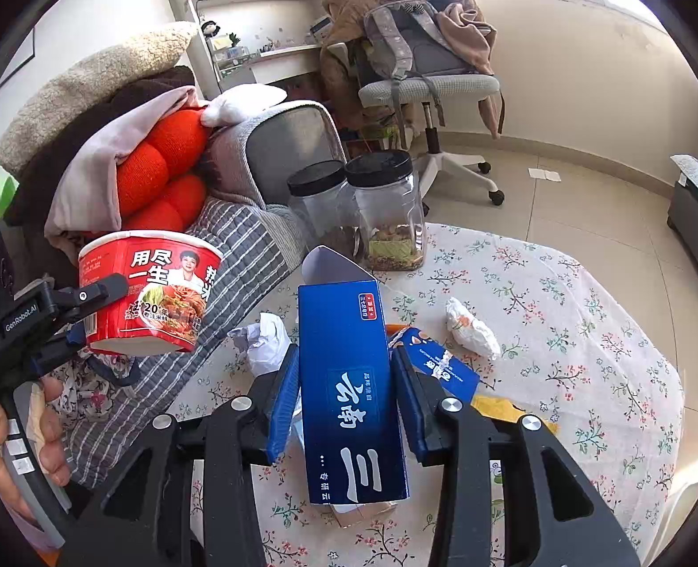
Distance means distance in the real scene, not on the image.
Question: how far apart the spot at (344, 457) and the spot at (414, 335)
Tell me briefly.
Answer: Estimated: 19.6 centimetres.

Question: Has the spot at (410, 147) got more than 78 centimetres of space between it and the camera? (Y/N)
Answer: Y

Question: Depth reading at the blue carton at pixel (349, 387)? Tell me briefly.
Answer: Depth: 9.9 centimetres.

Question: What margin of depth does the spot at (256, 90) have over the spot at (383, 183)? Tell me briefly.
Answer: About 7.4 centimetres further away.

